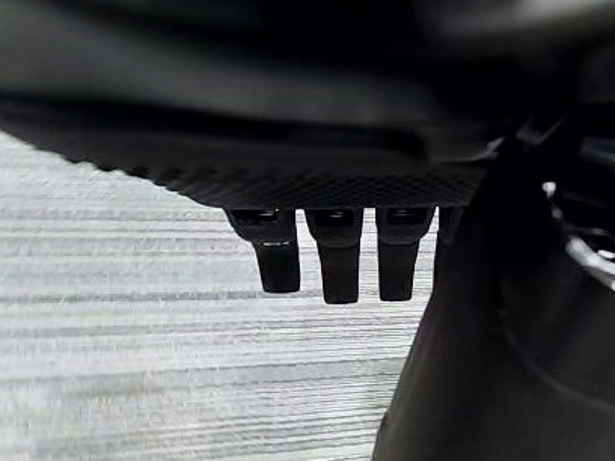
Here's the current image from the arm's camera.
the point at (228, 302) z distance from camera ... 24 in
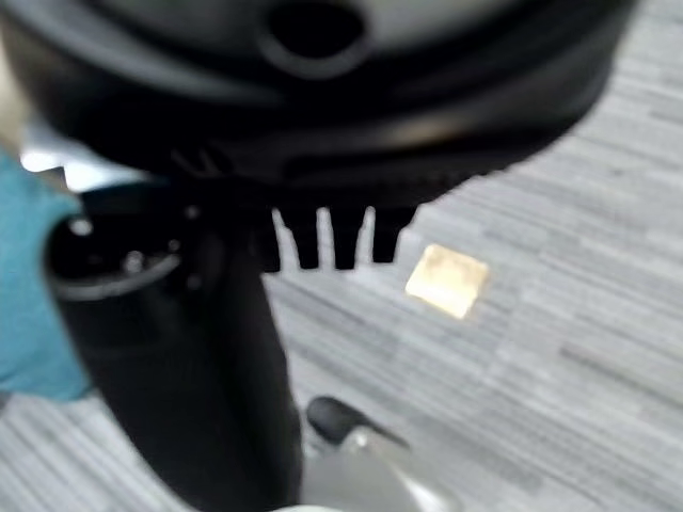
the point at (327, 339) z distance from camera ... 25 in
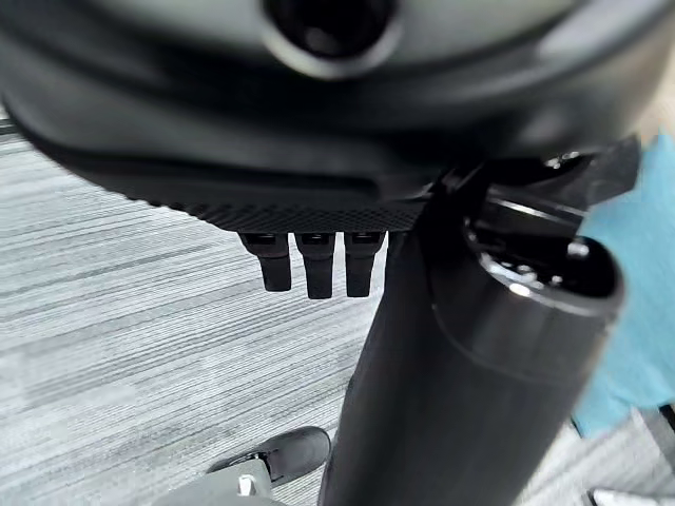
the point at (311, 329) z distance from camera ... 24 in
